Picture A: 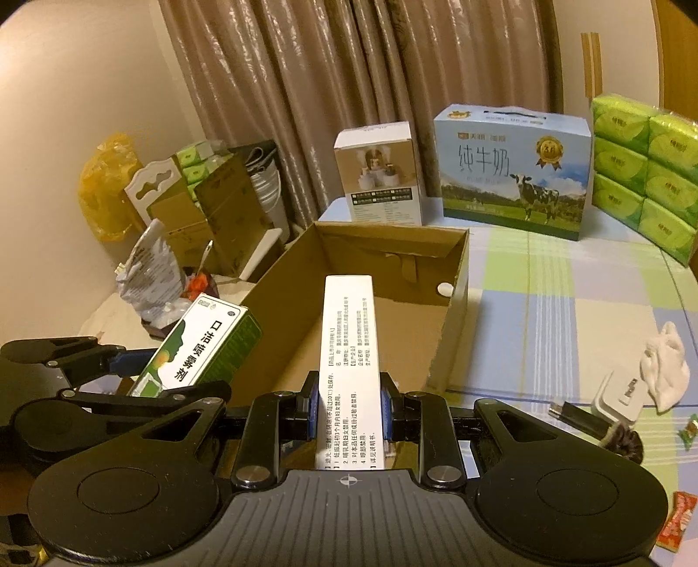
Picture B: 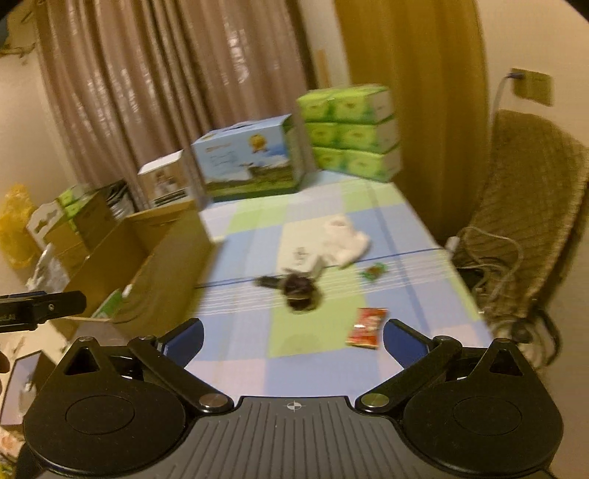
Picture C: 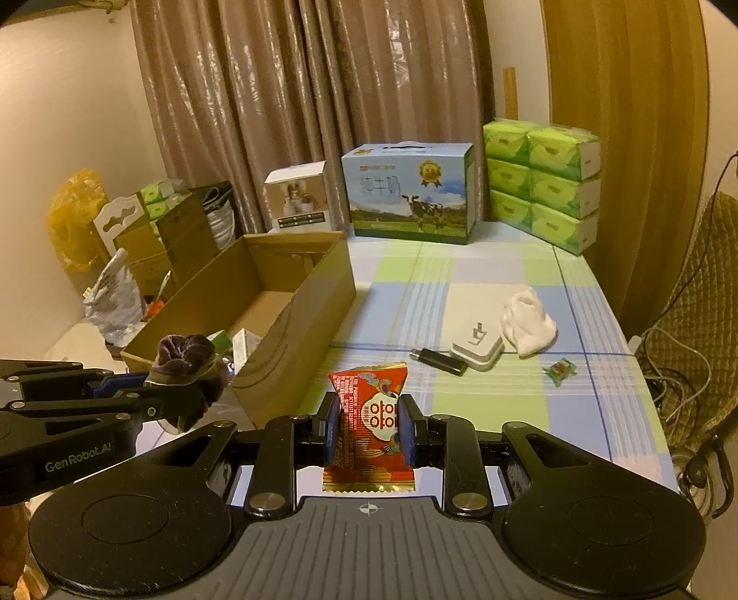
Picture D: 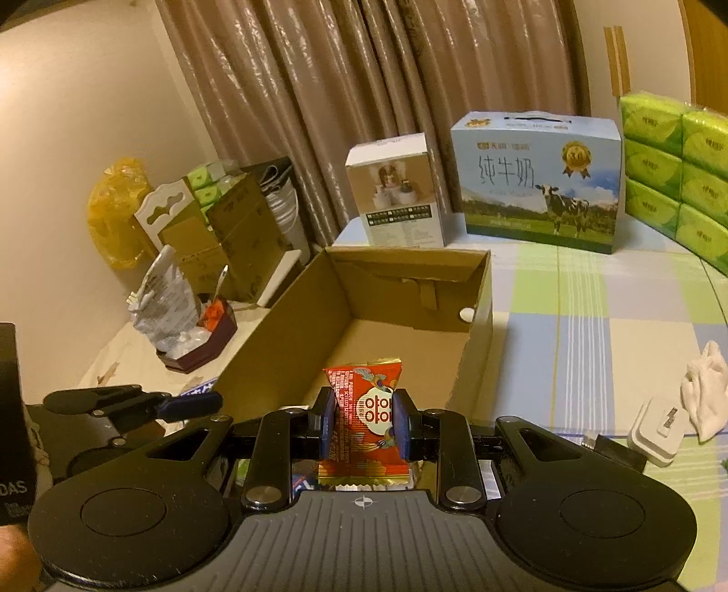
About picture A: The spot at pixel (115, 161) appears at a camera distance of one hundred seven centimetres.
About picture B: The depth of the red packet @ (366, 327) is thirty-six centimetres.
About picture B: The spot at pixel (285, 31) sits one hundred sixteen centimetres from the camera.
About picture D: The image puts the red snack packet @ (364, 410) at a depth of fourteen centimetres.
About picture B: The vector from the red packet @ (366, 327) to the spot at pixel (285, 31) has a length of one hundred fifty-six centimetres.
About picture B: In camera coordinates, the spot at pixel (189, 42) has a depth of one hundred sixteen centimetres.
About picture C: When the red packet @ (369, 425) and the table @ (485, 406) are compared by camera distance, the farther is the table.
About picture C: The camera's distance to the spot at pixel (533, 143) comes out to fifty-eight centimetres.
